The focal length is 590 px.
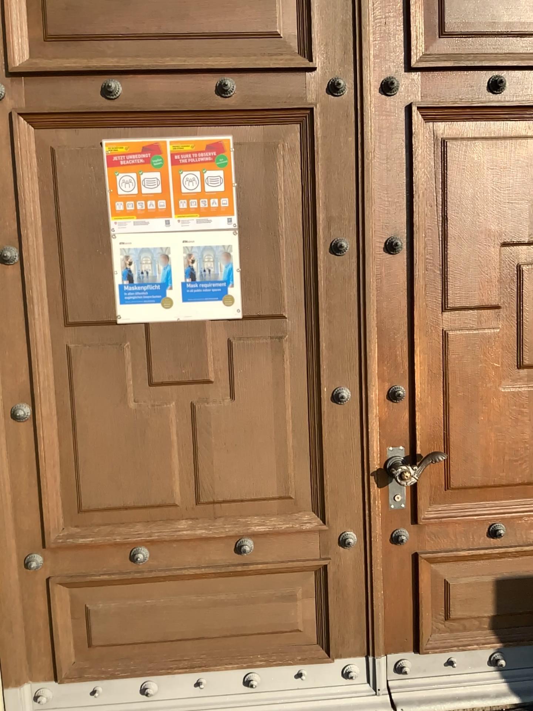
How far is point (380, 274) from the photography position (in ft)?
6.73

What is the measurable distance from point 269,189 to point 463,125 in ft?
2.30

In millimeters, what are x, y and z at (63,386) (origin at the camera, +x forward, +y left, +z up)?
(2018, 685, -130)

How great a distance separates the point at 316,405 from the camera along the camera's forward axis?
6.85 feet

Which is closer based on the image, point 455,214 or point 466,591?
point 455,214

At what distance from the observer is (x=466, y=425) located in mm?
2133

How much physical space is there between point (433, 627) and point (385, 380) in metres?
0.95

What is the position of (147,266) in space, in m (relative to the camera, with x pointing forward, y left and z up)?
(2.00, 0.40, 0.27)

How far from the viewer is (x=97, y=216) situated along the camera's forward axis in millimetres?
1964

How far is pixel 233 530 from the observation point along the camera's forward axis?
211cm

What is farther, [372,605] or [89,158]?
[372,605]

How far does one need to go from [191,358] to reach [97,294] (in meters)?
0.38

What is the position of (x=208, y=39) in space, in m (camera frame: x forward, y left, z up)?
(1.95, 0.19, 1.01)

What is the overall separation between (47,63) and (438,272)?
4.83ft

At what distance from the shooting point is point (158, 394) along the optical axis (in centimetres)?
205

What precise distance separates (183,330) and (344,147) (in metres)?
0.82

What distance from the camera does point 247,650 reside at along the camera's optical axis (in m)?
2.17

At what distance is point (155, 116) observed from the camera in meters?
1.94

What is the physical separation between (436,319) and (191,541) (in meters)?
1.17

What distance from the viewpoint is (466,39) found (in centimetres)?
201

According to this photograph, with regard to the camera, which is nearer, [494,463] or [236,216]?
[236,216]
